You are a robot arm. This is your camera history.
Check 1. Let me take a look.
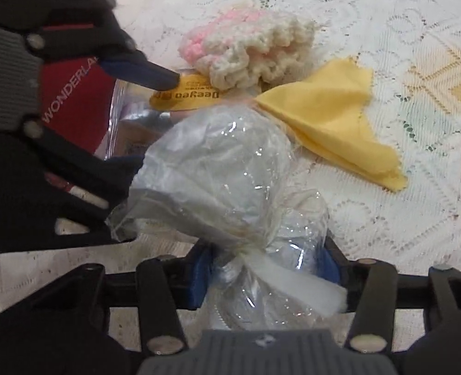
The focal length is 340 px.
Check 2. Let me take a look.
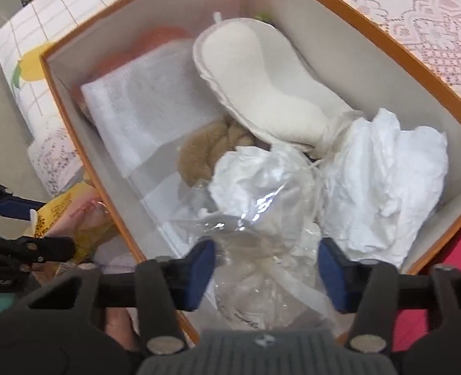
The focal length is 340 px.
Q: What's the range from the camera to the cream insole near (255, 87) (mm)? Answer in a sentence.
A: It's 261 millimeters away.
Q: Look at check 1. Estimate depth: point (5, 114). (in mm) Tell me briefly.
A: Around 110 millimeters.
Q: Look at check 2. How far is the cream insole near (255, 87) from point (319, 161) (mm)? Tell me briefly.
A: Close to 77 millimeters.
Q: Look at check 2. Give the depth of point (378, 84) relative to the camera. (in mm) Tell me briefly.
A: Close to 236 millimeters.
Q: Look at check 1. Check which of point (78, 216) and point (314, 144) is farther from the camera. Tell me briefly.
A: Probably point (314, 144).
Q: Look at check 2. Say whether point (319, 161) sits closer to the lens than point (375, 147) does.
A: no
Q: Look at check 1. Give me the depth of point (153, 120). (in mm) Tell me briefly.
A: 208 millimeters, roughly.
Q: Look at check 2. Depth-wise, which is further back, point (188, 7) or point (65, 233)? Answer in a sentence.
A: The more distant is point (188, 7).
